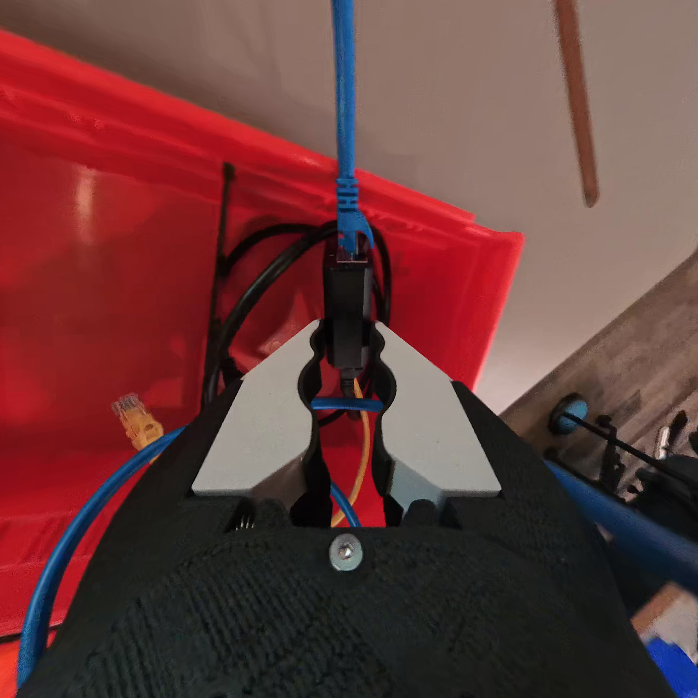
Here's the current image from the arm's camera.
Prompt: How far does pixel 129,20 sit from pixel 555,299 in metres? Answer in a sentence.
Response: As the crow flies, pixel 555,299 to pixel 129,20 is 0.396 m.

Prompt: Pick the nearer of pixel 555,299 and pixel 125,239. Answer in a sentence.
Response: Comparing pixel 555,299 with pixel 125,239, the nearer to the camera is pixel 125,239.

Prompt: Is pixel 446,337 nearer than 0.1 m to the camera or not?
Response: no

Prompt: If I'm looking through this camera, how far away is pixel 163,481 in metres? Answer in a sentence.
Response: Pixel 163,481 lies at roughly 0.065 m from the camera.

